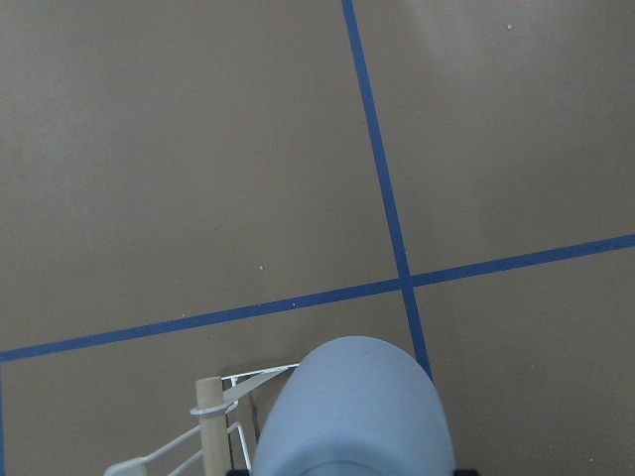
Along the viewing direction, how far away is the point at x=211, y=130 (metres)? Around 0.453 m.
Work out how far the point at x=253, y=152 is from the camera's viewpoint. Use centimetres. Around 44.3 cm.
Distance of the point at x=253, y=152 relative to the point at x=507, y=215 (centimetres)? Around 23.9 cm.
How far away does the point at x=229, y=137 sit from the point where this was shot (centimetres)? Around 44.9 cm.
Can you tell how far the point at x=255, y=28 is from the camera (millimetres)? Around 463 mm.
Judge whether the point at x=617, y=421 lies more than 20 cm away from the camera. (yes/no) Yes.
